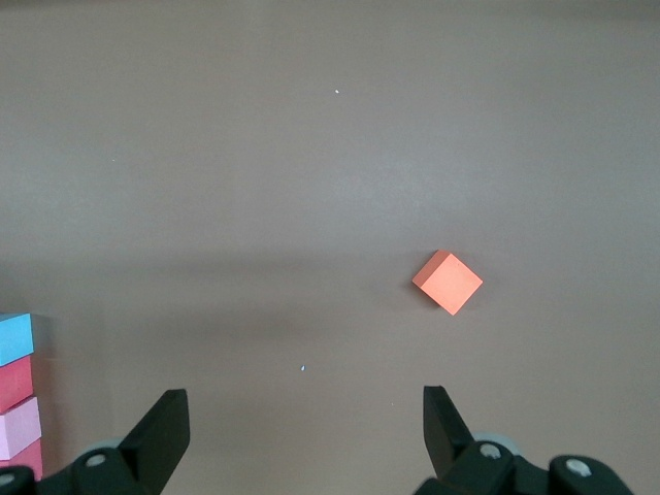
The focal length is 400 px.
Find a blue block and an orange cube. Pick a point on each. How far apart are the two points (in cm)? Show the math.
Blue block: pixel (17, 344), depth ≈ 56.7 cm
Orange cube: pixel (446, 278), depth ≈ 52.6 cm
Difference across the image ≈ 61.0 cm
Depth difference = 56.7 - 52.6 = 4.1 cm
Distance = √(difference across the image² + depth difference²) = √(61.0² + 4.1²) = 61.1 cm
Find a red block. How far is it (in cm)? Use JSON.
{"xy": [28, 458], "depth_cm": 58.6}
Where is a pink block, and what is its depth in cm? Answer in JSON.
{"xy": [19, 423], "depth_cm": 56.8}
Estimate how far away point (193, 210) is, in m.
0.579
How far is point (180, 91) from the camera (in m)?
0.567
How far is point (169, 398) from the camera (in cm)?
13.7
